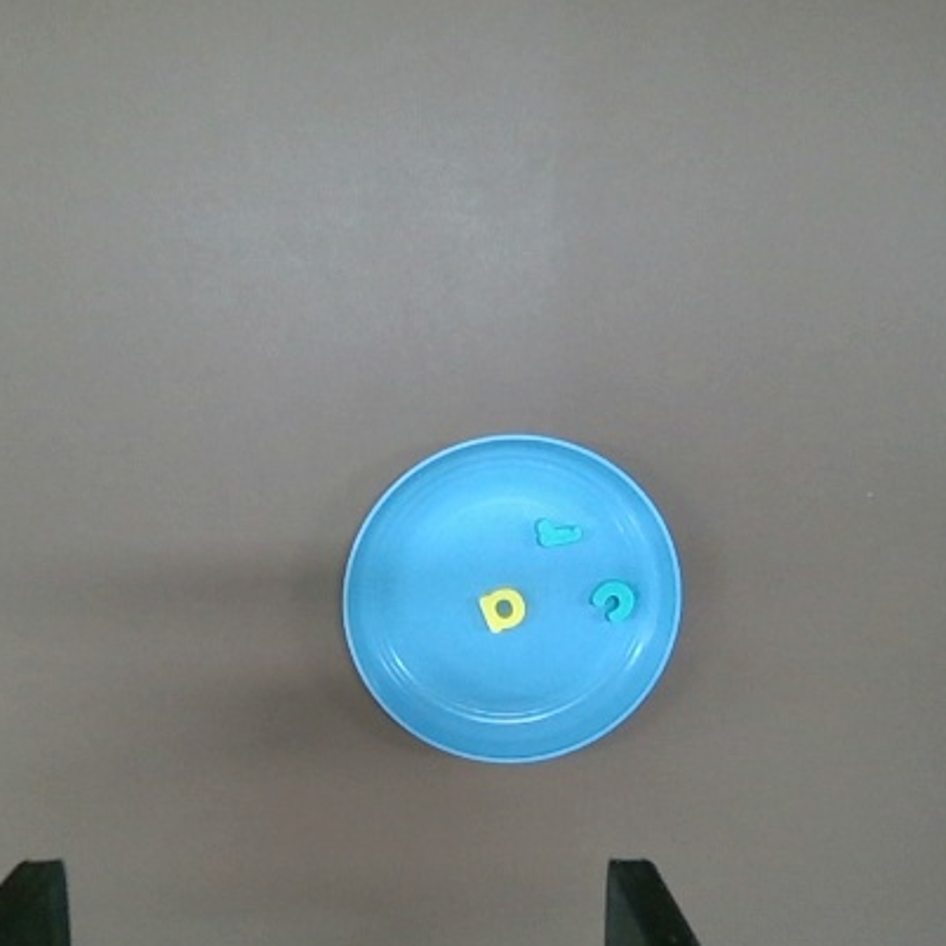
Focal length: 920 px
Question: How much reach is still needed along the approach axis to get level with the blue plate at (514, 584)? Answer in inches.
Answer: Around 15.3 in forward.

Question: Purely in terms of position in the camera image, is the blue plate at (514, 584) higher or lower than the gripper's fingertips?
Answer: In the camera image, the blue plate at (514, 584) appears higher than the gripper's fingertips.

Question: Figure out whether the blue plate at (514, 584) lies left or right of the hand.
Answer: Right, that's it.

